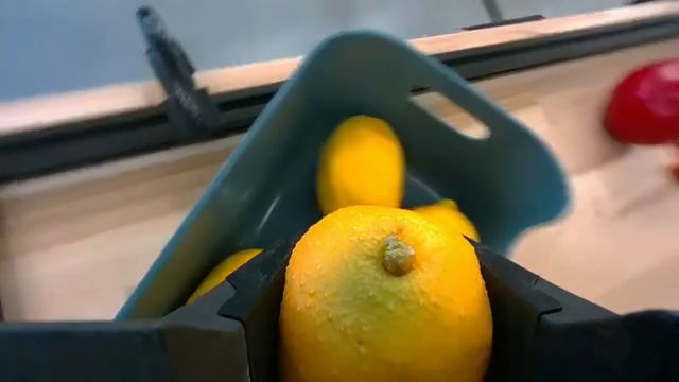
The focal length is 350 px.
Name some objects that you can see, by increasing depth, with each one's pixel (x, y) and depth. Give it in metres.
yellow lemon: [362, 161]; 0.177 m
blue plastic basket: [508, 183]; 0.191 m
red fruit: [643, 108]; 0.264 m

